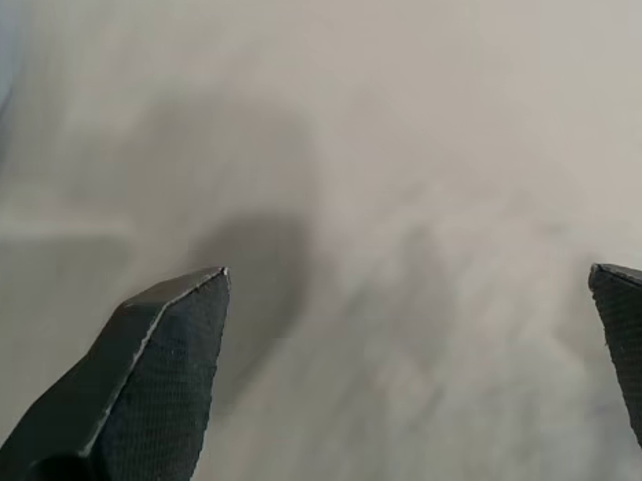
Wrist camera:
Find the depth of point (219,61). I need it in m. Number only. 0.166
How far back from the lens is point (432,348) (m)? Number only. 0.165
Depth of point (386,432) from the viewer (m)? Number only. 0.144
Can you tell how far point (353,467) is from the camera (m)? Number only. 0.135
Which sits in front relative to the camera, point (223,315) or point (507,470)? point (223,315)
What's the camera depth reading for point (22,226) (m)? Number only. 0.120
